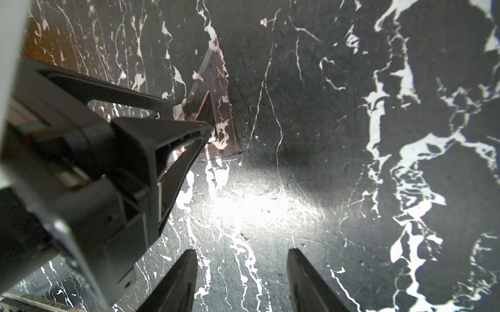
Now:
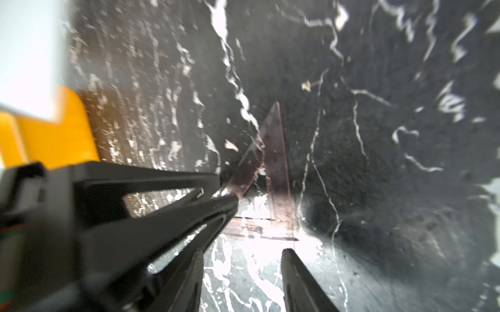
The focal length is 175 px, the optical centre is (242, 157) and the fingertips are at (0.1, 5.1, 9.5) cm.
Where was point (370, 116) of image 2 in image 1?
[306, 48]
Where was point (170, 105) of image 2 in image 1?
[134, 35]
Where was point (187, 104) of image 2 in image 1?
[154, 34]
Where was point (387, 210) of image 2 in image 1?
[313, 122]
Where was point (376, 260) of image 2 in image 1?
[305, 161]
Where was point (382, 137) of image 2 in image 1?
[313, 65]
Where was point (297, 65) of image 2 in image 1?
[257, 3]
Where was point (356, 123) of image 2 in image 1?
[297, 55]
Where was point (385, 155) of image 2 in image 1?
[314, 80]
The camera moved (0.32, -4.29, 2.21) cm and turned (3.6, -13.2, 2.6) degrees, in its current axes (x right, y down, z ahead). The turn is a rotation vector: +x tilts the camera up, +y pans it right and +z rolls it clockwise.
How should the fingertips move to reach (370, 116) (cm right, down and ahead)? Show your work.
In image 1: (306, 48)
Lens distortion: small, but non-square pixels can throw off triangulation
Depth by eye ≈ 8.2 cm
Right of the camera = (x - centre x) · depth / focal length = (370 - 242) · 8.2 / 175 = 6.0 cm
Down from the camera = (y - centre y) · depth / focal length = (116 - 157) · 8.2 / 175 = -1.9 cm
From the fingertips = (right, down, depth) - fingertips = (6.0, -1.9, 8.2) - (0.1, 5.1, 9.5) = (5.9, -7.0, -1.3) cm
If I closed now, would that point be between the fingertips? no
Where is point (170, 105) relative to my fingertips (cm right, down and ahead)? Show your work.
In image 1: (134, 35)
Lens distortion: small, but non-square pixels can throw off triangulation
Depth by eye ≈ 15.2 cm
Right of the camera ≈ -6.3 cm
Down from the camera ≈ -4.2 cm
From the fingertips = (right, down, depth) - fingertips = (-6.3, -4.2, 15.2) - (0.1, 5.1, 9.5) = (-6.4, -9.3, 5.7) cm
If I closed now, would that point be between the fingertips? no
